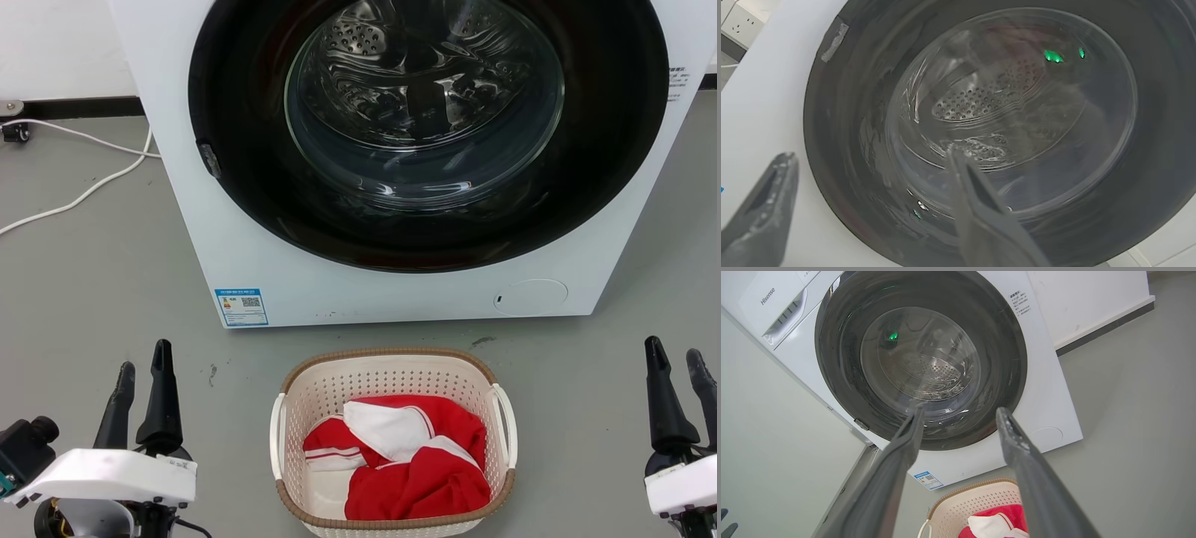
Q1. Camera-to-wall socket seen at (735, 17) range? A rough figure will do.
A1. 94 cm, roughly.

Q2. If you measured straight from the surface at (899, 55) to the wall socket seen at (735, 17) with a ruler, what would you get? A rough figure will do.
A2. The distance is about 80 cm.

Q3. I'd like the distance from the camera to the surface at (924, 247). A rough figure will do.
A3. Close to 54 cm.

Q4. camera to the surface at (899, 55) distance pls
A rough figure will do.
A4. Roughly 41 cm.

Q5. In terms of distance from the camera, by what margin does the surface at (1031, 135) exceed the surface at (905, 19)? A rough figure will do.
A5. 16 cm.

